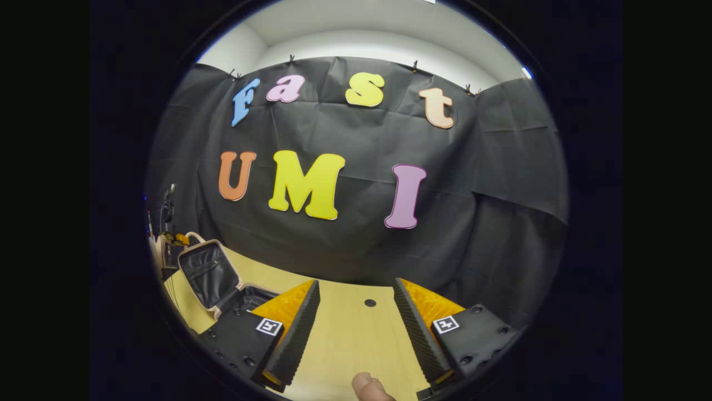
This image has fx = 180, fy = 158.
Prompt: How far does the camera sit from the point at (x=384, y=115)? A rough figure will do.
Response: Approx. 0.71 meters

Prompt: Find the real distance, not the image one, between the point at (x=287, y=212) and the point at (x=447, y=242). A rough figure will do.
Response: Approx. 0.78 meters

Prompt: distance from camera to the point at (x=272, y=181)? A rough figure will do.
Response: Approx. 0.80 meters

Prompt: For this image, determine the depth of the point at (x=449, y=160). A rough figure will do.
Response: Approx. 0.73 meters

